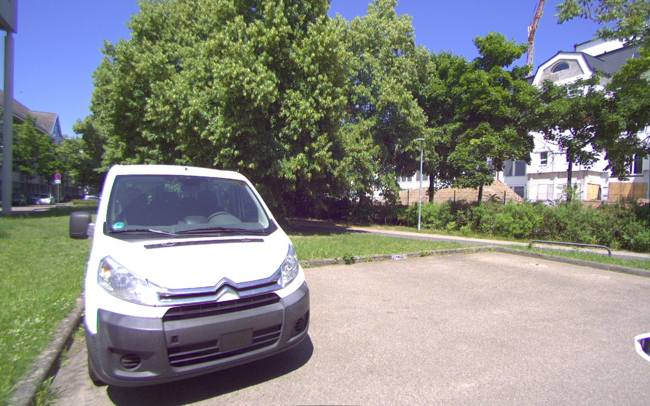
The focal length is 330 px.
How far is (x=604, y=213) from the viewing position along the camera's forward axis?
13.0 m

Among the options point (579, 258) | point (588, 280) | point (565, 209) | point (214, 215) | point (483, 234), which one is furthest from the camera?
point (483, 234)

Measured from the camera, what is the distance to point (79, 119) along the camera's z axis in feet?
107

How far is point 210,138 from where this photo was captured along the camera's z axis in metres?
11.9

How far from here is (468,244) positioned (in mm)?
11270

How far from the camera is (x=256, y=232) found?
3799mm

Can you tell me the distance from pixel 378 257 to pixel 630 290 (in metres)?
4.97

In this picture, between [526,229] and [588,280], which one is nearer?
[588,280]

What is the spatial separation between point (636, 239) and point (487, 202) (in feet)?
18.8

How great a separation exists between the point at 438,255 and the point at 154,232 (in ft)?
25.1

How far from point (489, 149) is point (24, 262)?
17024 millimetres

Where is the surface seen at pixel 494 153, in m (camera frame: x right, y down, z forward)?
(7.90, -2.37, 15.80)

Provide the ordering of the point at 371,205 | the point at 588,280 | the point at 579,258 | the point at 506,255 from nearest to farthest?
the point at 588,280 < the point at 579,258 < the point at 506,255 < the point at 371,205

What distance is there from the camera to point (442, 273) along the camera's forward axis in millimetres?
7404

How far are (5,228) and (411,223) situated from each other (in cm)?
1711

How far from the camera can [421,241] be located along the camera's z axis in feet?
40.0

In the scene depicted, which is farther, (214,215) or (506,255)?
(506,255)

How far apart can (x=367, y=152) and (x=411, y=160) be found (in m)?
5.18

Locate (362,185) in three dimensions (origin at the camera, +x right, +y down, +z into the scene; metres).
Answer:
(1.87, -1.05, 18.01)

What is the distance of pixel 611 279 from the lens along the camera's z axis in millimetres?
7105

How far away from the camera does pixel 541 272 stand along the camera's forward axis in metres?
7.64

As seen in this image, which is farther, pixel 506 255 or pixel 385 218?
pixel 385 218

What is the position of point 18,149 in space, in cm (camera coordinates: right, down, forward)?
(-3475, -610, 3753)
